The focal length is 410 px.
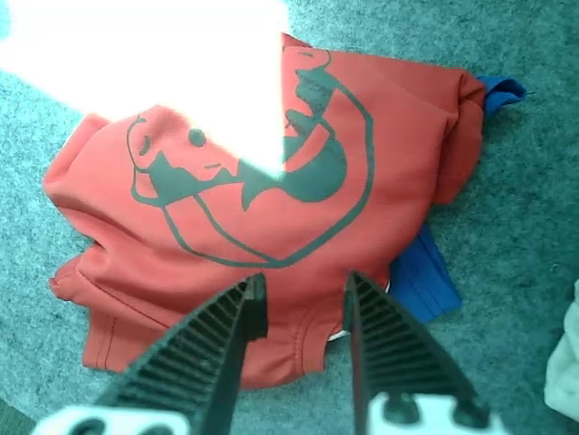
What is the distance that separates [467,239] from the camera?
24.4 cm

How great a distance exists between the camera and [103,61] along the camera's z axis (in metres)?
0.28

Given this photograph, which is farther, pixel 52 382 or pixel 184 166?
pixel 52 382

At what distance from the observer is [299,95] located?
0.701ft

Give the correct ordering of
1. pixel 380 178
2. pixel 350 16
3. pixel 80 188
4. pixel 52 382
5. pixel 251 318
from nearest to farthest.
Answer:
1. pixel 251 318
2. pixel 380 178
3. pixel 80 188
4. pixel 350 16
5. pixel 52 382

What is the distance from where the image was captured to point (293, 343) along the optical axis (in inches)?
9.20

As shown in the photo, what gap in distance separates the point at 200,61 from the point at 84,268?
0.15 meters

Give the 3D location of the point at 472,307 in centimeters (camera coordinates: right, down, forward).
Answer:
(11.0, 5.3, 24.5)

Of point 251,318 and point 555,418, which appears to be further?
point 555,418

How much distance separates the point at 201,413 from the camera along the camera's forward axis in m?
0.08

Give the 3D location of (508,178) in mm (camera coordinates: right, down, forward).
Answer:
(128, -23, 238)

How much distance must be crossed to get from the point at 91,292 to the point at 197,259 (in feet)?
0.24

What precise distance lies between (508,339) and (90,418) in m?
0.24

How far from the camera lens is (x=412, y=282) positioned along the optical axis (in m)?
0.24

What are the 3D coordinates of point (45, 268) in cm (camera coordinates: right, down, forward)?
(-16.9, 3.5, 28.7)

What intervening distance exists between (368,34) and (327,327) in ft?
0.58

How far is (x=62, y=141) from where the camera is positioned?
282mm

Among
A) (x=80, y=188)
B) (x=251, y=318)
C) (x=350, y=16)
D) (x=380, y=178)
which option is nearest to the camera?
(x=251, y=318)

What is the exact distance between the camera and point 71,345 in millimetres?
286

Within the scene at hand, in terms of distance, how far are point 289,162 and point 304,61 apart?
55 mm

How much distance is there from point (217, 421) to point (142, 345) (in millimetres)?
206

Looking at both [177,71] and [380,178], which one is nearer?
[380,178]

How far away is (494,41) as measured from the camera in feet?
0.78
